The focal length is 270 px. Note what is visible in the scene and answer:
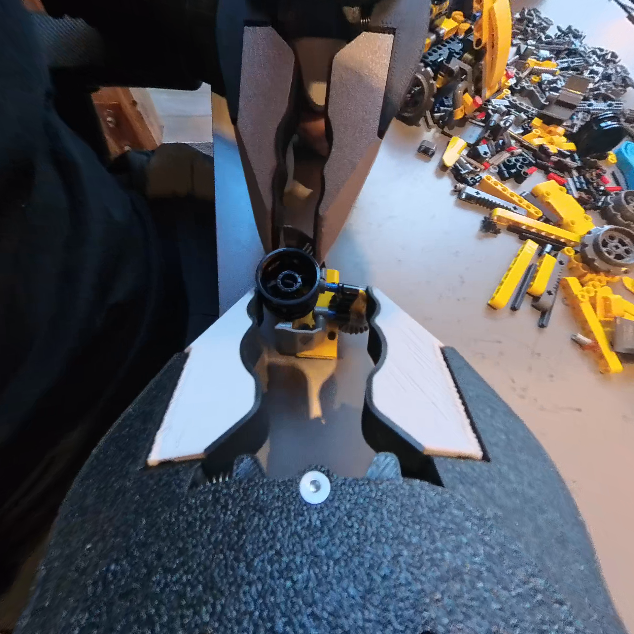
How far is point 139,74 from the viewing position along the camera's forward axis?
26.9cm

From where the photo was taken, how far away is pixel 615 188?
24.4cm

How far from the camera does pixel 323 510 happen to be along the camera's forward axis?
0.048m

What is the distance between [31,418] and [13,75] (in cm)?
16.3

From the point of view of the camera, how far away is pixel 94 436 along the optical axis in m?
0.175

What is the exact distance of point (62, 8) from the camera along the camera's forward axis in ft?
0.718

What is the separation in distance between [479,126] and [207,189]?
29.7 cm

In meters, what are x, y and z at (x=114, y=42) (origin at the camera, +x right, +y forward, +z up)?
(-0.187, 0.246, 0.255)

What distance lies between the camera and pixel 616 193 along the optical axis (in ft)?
0.765

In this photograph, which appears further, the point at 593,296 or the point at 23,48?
the point at 593,296

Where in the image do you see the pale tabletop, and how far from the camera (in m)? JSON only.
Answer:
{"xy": [429, 308], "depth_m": 0.186}

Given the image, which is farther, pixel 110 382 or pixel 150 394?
pixel 110 382

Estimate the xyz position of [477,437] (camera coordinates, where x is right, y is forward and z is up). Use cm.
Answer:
(3.9, 6.5, -2.9)

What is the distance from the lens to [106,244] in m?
0.170

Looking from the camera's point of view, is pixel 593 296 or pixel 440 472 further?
pixel 593 296

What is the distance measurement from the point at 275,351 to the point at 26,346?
0.392 ft

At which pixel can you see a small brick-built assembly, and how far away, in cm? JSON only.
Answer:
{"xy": [306, 308], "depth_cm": 12.8}

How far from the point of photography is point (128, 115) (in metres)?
0.918

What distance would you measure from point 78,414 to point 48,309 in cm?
6.5
